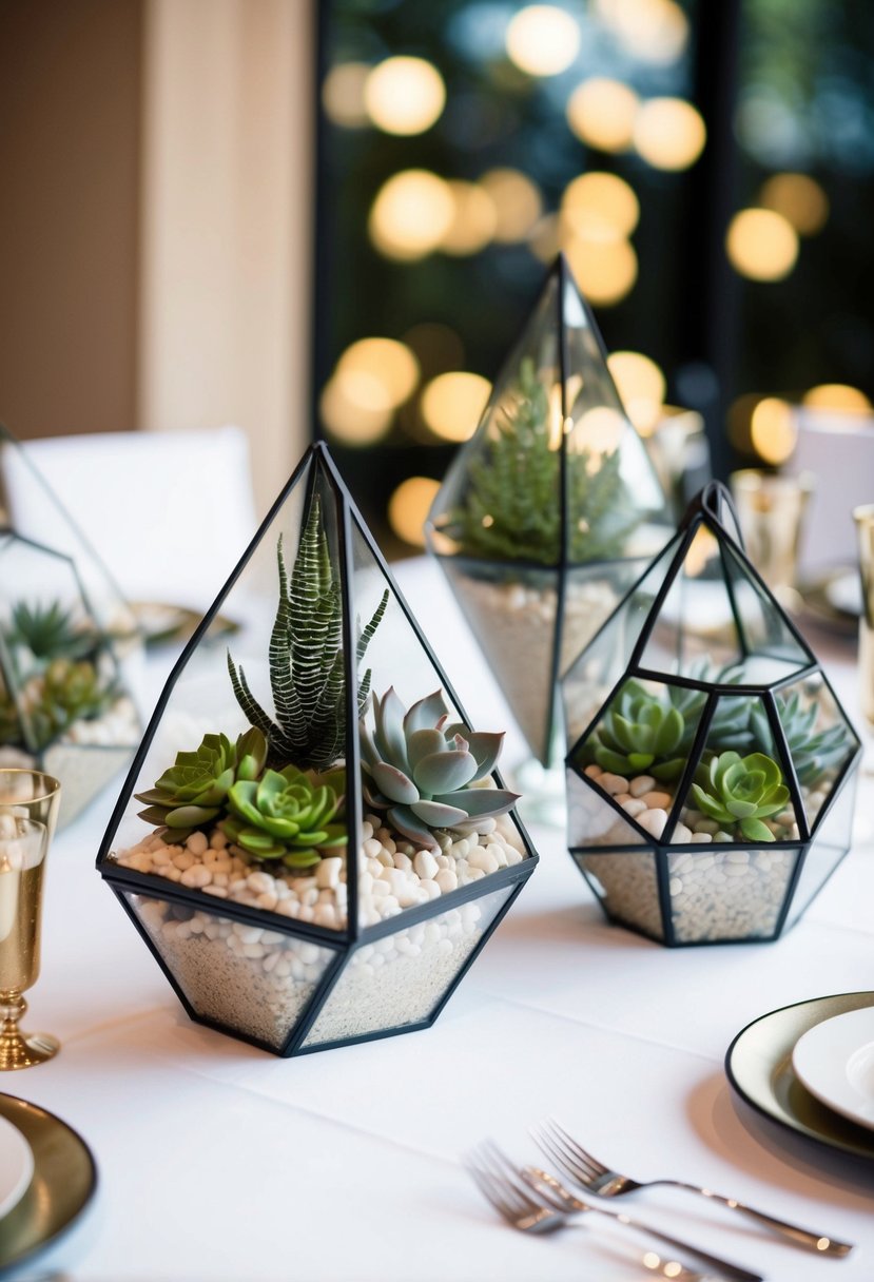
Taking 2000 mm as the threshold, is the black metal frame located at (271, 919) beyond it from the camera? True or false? False.
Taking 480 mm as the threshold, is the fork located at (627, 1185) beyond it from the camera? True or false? True.
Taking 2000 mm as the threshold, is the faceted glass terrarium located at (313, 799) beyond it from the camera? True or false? False.
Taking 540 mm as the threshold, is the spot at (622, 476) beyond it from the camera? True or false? True.
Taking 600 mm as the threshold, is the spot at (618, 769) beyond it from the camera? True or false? True.
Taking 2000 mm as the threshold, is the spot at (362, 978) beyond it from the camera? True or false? False.
